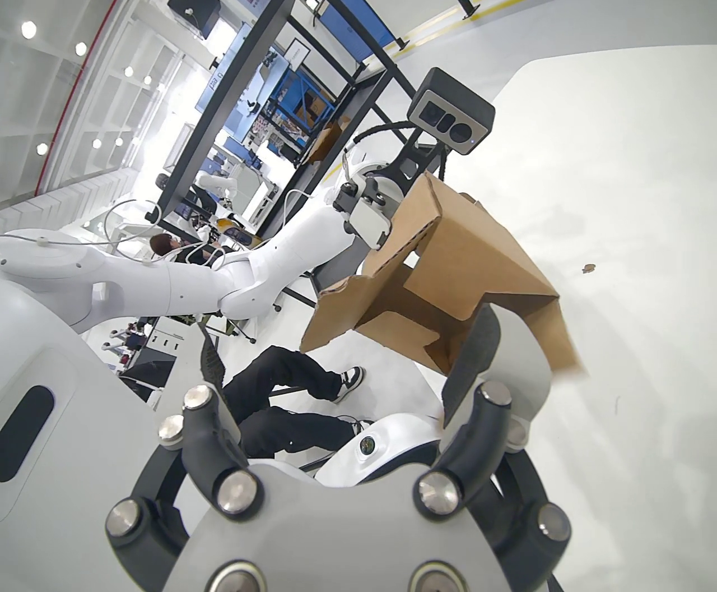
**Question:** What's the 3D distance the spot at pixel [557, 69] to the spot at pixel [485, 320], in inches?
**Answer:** Just about 24.6 inches.

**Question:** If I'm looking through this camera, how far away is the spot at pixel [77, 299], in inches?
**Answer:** Looks like 13.2 inches.

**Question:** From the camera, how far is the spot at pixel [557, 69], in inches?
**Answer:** Roughly 17.4 inches from the viewpoint.

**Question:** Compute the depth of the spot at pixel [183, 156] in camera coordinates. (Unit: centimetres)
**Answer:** Depth: 69.2 centimetres.

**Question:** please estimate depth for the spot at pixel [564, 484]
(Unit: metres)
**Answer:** 0.243 metres or so.

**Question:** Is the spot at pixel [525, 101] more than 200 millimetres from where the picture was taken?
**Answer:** Yes.

